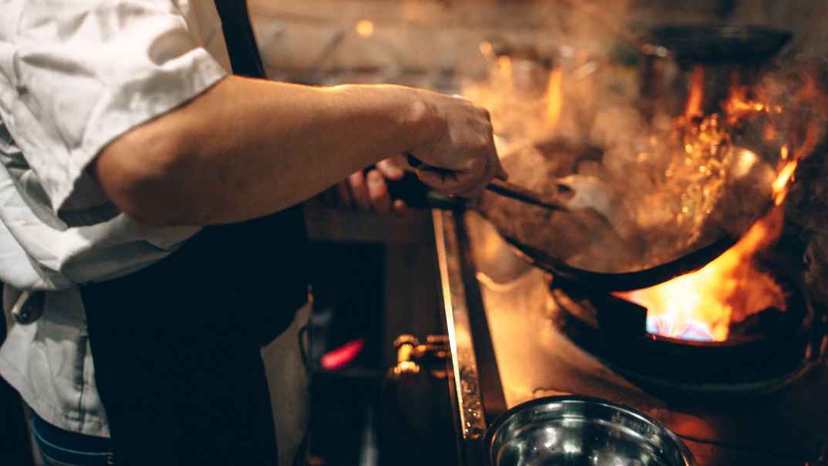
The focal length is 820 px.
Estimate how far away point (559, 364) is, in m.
0.98
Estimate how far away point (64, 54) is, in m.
0.56
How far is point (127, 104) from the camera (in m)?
0.56
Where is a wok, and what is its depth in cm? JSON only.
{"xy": [587, 226], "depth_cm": 106.7}
